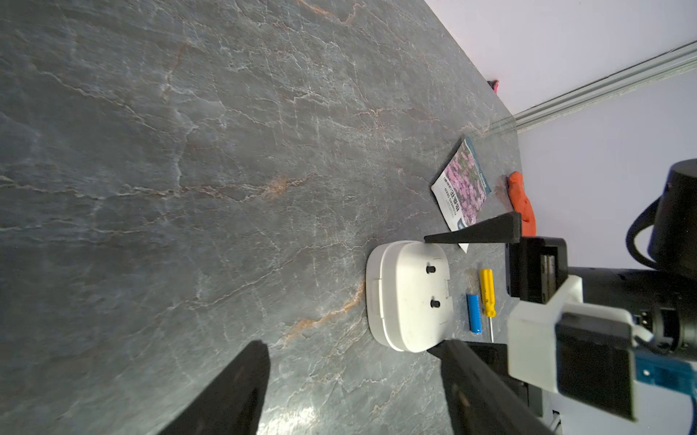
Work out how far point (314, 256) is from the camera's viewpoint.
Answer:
19.7 cm
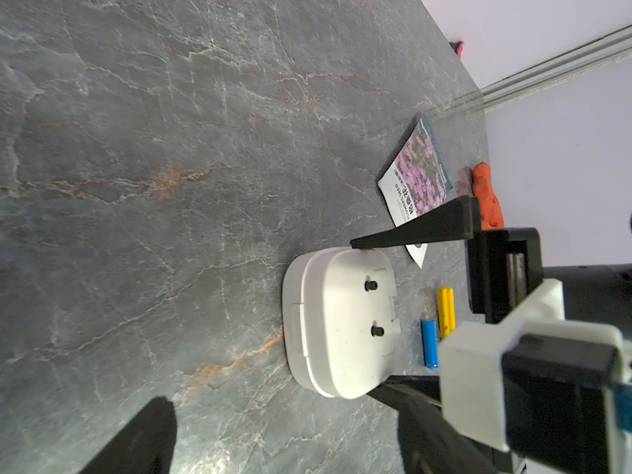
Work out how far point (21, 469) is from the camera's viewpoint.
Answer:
10.0 cm
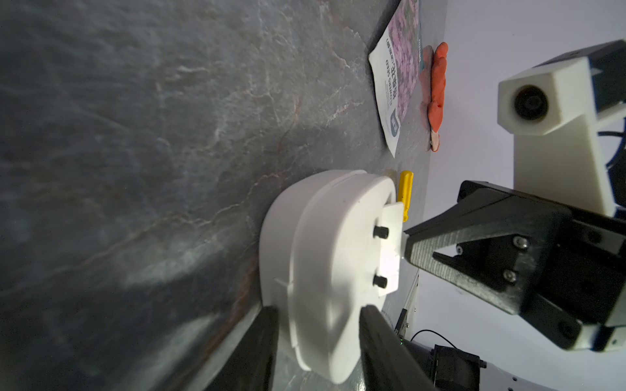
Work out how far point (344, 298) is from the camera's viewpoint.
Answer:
8.8 cm
